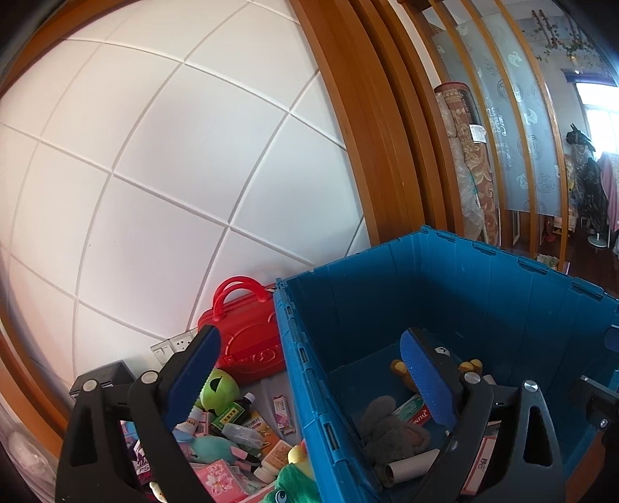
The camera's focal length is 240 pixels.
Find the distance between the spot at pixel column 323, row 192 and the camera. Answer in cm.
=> 78.4
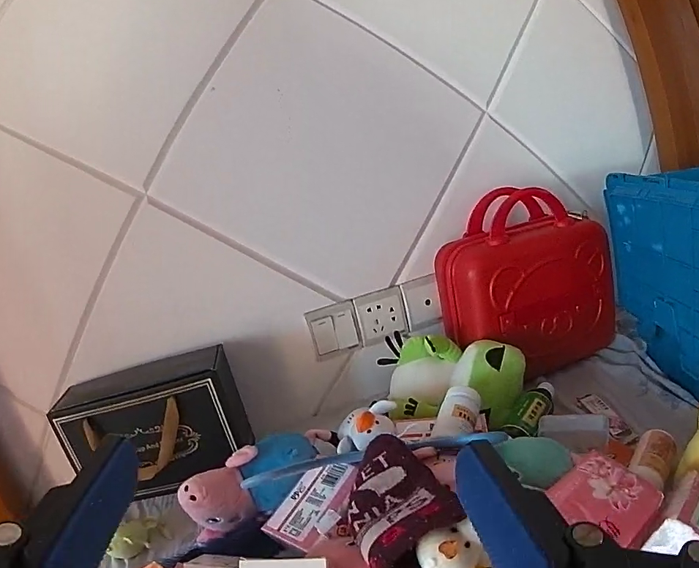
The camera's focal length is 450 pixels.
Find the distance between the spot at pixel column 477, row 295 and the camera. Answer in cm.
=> 62.8
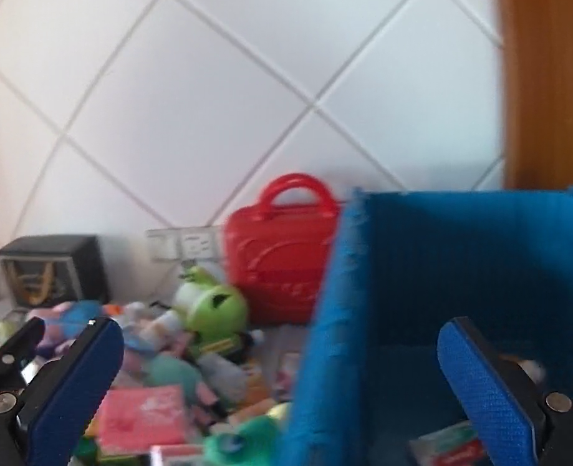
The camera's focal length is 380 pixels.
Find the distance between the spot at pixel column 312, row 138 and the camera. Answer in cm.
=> 82.1
